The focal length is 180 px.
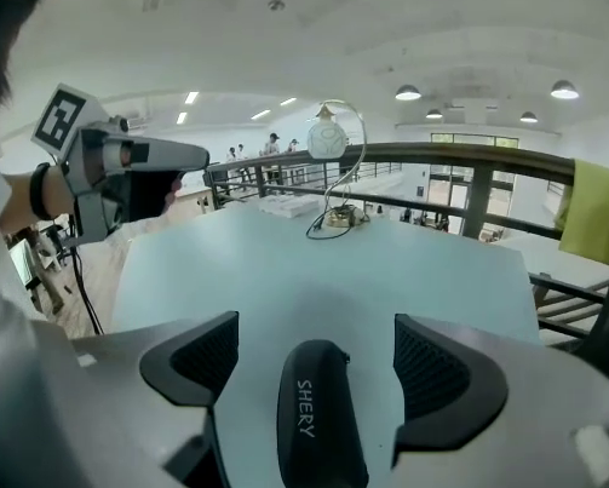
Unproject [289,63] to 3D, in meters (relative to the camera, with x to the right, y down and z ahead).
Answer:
(-0.302, -3.188, 2.358)

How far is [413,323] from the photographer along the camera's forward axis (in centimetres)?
6.6

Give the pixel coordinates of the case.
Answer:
[320,425]

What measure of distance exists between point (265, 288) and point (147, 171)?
0.267 m

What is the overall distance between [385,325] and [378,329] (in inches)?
0.56

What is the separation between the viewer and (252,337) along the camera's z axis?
9.65 inches

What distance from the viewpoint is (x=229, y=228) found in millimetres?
661

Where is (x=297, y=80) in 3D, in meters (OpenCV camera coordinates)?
(-0.174, -3.096, 2.695)

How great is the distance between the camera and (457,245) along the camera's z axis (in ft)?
1.282

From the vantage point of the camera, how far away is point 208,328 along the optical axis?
2.66 inches

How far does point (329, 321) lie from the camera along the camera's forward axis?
0.260 meters

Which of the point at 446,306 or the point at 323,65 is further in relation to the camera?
the point at 323,65

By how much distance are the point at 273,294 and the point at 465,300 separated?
33.6cm

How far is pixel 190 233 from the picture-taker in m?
0.657

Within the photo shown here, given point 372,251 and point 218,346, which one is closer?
point 218,346

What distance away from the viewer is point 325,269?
14.94 inches

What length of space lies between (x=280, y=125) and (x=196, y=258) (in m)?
6.203

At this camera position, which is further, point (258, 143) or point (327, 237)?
point (258, 143)
